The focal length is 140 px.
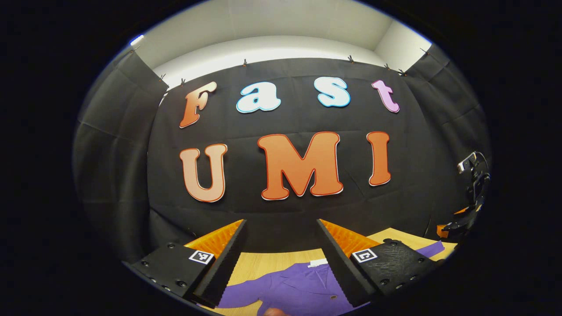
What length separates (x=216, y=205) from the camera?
0.660 metres

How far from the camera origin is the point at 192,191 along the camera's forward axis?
0.669 m

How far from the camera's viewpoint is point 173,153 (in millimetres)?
696

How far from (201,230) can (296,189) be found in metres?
0.649

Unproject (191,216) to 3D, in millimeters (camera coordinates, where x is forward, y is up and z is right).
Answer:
(662, -379, -540)

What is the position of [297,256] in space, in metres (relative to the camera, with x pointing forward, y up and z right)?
(0.595, -0.588, 0.092)

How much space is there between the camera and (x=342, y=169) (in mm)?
637

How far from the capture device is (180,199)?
0.671 m

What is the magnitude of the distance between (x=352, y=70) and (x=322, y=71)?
0.240 meters

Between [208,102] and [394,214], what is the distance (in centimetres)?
143.8

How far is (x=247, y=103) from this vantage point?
693 mm

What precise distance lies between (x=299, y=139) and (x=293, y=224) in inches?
18.93

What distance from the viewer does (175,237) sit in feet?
2.044

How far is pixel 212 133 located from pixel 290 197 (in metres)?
0.559

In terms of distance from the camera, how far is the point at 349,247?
0.257 feet

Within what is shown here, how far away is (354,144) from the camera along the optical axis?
63.9cm

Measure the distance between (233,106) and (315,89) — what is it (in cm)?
46.6

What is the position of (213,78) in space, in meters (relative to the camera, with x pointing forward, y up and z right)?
(0.725, 0.643, -0.463)
